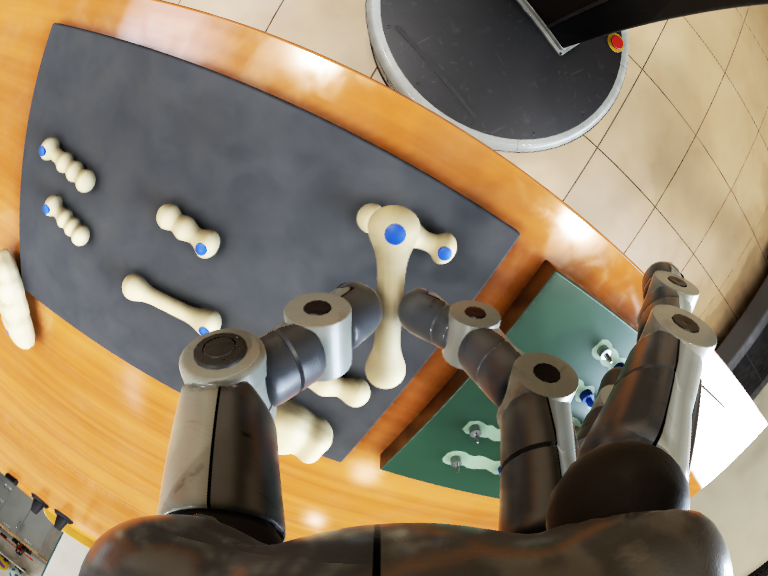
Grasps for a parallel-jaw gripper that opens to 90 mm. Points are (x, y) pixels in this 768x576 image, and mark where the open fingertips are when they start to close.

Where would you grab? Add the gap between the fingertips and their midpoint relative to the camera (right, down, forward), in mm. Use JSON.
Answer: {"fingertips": [[181, 247], [201, 205]], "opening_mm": 36, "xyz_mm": [-128, -40, 207]}

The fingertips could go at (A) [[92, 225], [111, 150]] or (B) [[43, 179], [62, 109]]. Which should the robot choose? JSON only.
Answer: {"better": "B", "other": "slips"}

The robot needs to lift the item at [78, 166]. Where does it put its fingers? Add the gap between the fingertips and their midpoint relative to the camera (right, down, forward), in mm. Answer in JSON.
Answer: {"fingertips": [[65, 182], [77, 142]], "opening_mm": 37, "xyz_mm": [-238, -95, 181]}

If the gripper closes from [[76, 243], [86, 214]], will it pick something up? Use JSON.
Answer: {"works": true}

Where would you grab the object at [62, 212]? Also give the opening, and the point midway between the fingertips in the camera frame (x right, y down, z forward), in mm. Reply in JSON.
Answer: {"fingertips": [[45, 195], [99, 245]], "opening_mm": 79, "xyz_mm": [-254, -55, 201]}

